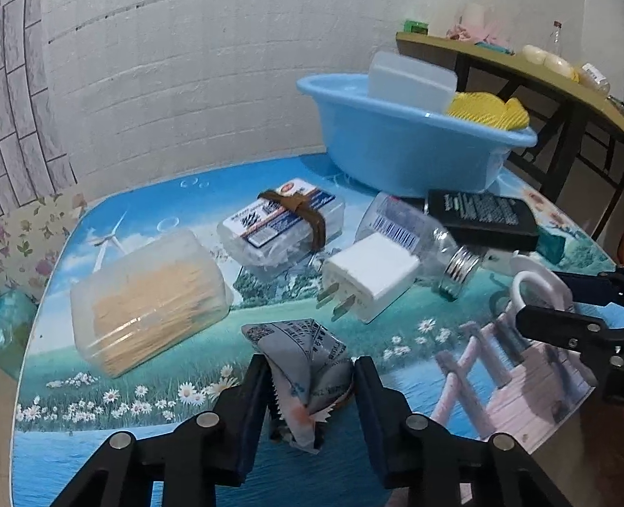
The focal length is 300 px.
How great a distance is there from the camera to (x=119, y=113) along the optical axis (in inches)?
21.52

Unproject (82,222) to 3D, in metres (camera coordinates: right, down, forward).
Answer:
(-0.251, -0.042, 0.257)

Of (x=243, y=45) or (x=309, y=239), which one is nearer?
(x=309, y=239)

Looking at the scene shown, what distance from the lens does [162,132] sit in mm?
627

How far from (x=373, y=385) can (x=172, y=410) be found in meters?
0.100

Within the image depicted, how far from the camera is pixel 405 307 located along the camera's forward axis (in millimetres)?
173

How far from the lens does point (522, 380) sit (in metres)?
0.130

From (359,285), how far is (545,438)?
0.140 m

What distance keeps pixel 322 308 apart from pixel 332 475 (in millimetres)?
94

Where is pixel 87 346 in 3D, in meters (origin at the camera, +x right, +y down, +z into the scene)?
(-0.112, 0.043, 0.112)

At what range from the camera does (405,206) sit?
0.620 feet

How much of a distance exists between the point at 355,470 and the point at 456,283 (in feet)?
0.392

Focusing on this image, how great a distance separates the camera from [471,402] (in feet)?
0.406

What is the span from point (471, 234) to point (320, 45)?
26.64 inches

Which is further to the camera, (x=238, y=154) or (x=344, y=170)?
(x=238, y=154)

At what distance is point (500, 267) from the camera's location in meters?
0.197

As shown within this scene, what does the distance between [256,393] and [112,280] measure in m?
0.119

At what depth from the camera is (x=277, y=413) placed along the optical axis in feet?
0.328

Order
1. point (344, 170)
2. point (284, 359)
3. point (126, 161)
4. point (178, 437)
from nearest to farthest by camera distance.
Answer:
point (178, 437) < point (284, 359) < point (344, 170) < point (126, 161)

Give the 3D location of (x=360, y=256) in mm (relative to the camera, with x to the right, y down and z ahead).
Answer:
(28, 1, 169)

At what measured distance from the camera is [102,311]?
0.129m

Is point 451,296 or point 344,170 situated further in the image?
point 344,170

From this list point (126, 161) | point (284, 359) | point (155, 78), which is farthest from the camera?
point (126, 161)
